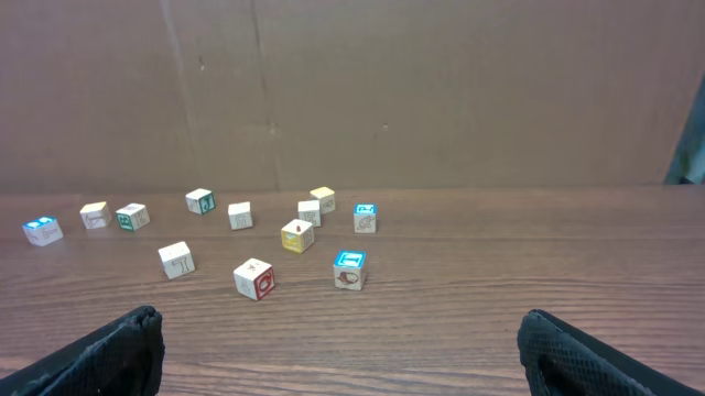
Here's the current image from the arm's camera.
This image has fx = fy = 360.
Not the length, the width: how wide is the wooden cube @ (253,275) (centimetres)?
approximately 4.6 cm
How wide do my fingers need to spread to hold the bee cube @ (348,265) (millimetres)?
approximately 34 mm
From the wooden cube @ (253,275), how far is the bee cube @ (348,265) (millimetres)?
approximately 101 mm
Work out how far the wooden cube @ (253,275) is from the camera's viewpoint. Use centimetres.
approximately 37.7 cm
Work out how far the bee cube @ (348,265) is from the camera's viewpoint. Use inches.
approximately 15.1 in
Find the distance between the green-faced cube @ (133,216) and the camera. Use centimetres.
approximately 53.3 cm
